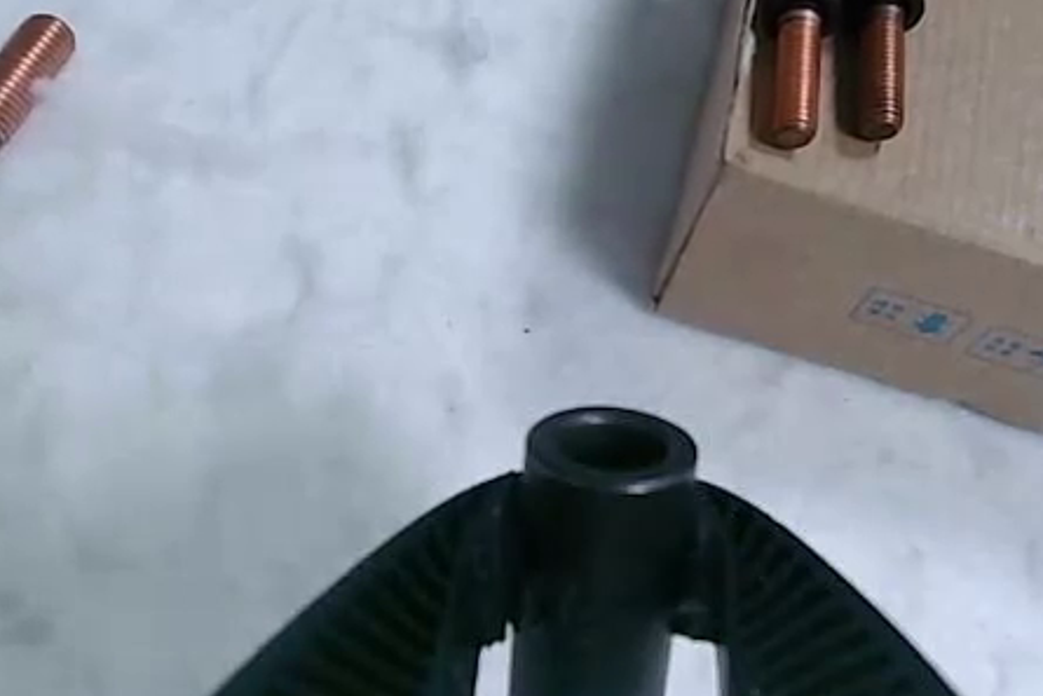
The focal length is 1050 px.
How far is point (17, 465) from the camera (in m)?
0.17
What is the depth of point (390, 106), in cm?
21.4
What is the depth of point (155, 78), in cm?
20.6
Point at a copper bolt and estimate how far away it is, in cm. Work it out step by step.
Location: (795, 52)
Edges: (792, 149), (796, 10)
Apparent span = √((796 − 792)² + (149 − 10)²) = 139 px
True span ≈ 3.1 cm
Distance from the camera = focal length × true span / apparent span = 1050 × 3.1 / 139 = 23.4 cm
